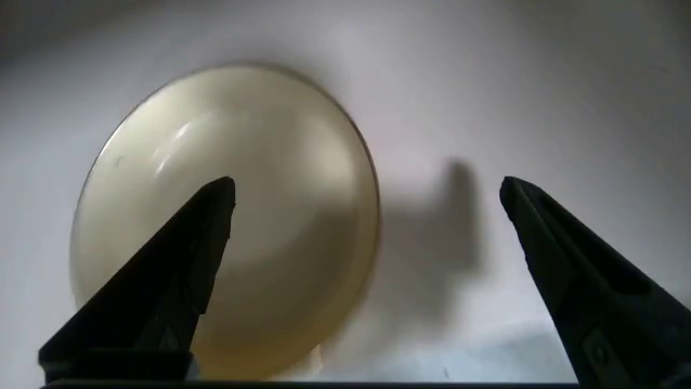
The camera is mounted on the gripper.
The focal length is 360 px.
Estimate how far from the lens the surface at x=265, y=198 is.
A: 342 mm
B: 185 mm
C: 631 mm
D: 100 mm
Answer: B
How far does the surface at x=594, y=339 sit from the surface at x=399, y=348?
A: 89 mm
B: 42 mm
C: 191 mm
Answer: A
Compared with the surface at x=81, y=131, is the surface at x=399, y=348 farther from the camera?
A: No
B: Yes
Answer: A
